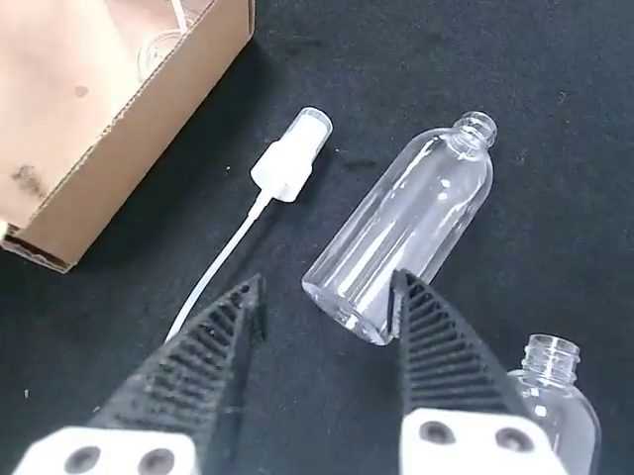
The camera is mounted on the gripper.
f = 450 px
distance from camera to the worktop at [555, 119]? Roughly 0.227m from the viewpoint.
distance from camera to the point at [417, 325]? Roughly 0.111m from the viewpoint.
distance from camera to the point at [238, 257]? Roughly 0.198m from the viewpoint.
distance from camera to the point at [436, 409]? Roughly 0.087m from the viewpoint.
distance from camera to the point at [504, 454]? Roughly 0.073m from the viewpoint.
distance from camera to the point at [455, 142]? Roughly 0.198m from the viewpoint.
